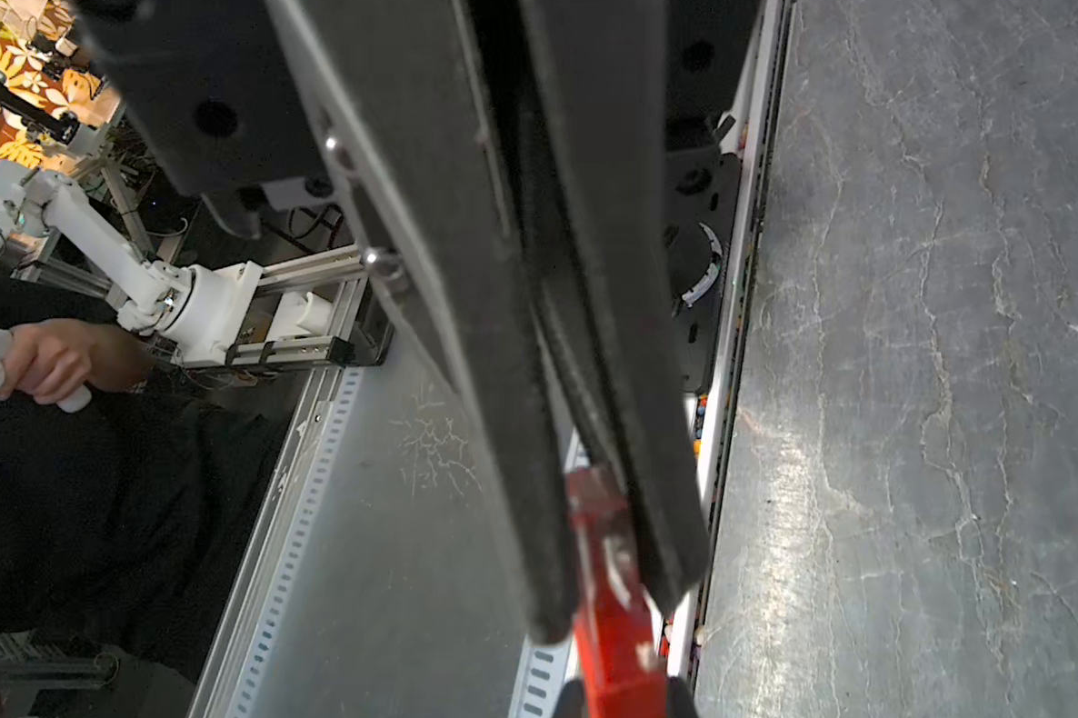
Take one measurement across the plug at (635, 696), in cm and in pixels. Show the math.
Physical span ≈ 1.0 cm
Opposite edges: (587, 703), (665, 693)
Span in the image = √((665 - 587)² + (703 - 693)²) = 79 px
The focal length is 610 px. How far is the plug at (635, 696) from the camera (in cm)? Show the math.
Depth = focal length × physical span / span in the image = 610 × 1.0 / 79 = 7.7 cm
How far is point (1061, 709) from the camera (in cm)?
28.2
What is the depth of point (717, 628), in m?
0.38
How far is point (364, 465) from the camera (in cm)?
65.1
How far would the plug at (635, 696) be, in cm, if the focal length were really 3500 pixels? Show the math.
Depth = focal length × physical span / span in the image = 3500 × 1.0 / 79 = 44.3 cm
